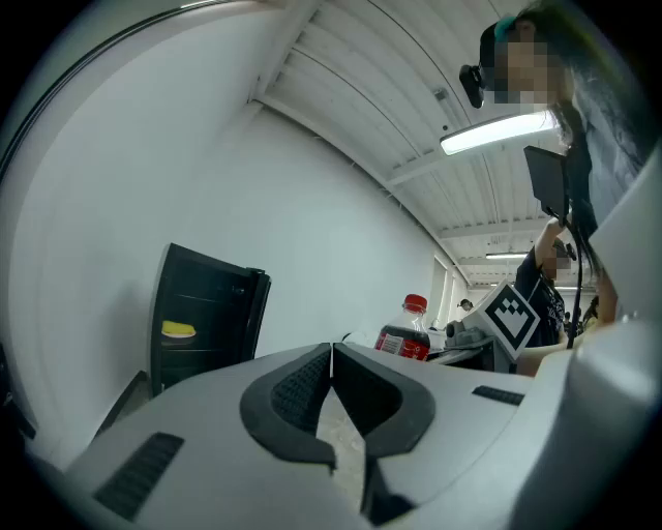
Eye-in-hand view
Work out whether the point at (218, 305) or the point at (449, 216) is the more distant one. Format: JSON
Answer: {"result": "point at (449, 216)"}
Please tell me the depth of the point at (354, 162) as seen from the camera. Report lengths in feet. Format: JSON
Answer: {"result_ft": 6.2}
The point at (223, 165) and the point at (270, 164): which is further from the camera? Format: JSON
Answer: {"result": "point at (270, 164)"}
